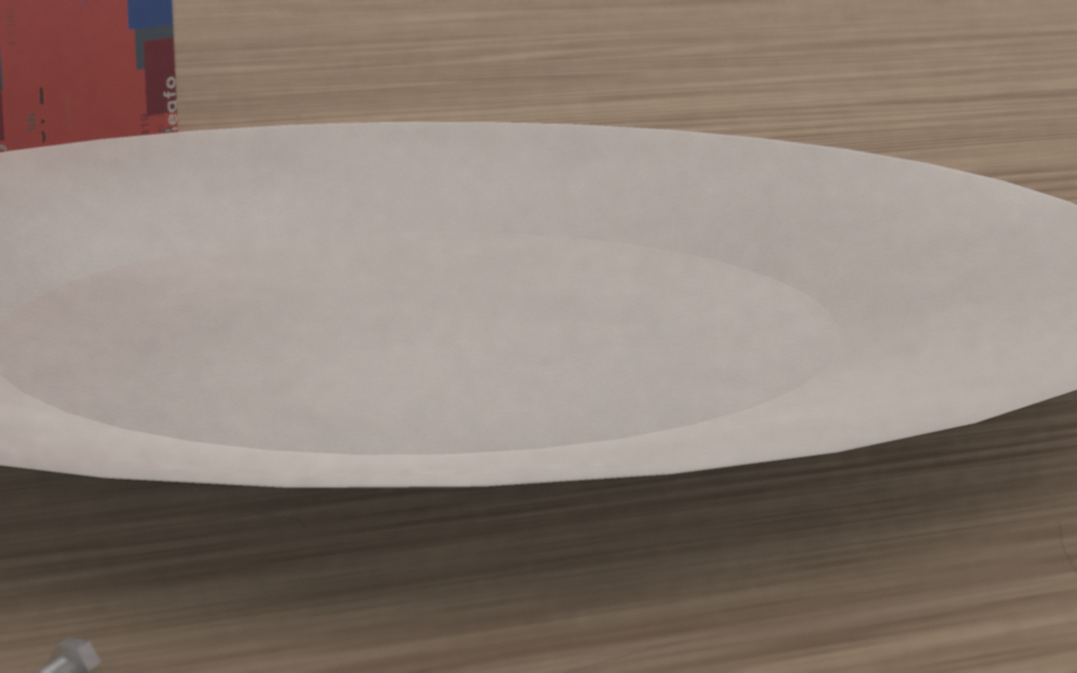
Find the distance between the plate at column 508, row 303 and the camera. In centimeters, please. Format: JSON
Answer: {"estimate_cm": 37.1}
Let me know the depth of point column 442, row 582. In centimeters, please. Format: JSON
Answer: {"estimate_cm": 25.4}
Is point column 592, row 373 more in the foreground than point column 268, row 115? Format: JSON
Answer: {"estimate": true}
